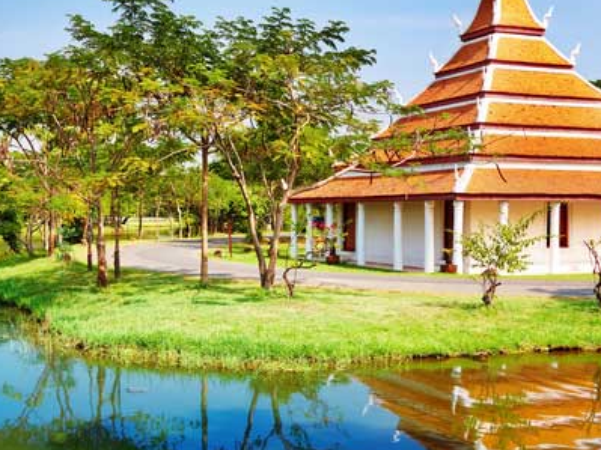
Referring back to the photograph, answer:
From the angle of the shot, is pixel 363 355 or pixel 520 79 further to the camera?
pixel 520 79

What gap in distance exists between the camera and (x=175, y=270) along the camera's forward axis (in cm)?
3364

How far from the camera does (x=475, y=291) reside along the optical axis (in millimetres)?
25369

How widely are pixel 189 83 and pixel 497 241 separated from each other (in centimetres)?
922

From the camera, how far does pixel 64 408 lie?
1375 centimetres

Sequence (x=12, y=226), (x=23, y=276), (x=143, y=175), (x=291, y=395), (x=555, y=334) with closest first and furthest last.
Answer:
(x=291, y=395), (x=555, y=334), (x=143, y=175), (x=23, y=276), (x=12, y=226)

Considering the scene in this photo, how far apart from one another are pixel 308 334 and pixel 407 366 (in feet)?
7.55

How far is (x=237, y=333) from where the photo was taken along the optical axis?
17.4m

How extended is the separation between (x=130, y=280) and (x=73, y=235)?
2894cm

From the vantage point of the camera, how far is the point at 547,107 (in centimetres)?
3502

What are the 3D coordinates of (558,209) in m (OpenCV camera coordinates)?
(10.23, -0.62, 32.45)

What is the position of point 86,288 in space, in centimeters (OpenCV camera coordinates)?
(-740, 220, 2609)

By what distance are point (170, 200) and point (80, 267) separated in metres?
33.3

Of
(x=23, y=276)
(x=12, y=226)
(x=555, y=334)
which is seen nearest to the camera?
(x=555, y=334)

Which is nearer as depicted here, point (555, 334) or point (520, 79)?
point (555, 334)

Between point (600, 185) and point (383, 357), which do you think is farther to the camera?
point (600, 185)

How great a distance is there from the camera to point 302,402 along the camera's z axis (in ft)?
46.2

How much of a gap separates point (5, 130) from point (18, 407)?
883 inches

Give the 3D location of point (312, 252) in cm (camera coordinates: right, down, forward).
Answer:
(50, 124, 3577)

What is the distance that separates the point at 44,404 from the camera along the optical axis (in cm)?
1402

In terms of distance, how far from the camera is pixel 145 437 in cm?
1206

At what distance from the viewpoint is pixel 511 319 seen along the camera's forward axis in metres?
19.7

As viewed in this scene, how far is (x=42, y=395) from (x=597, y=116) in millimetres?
28781
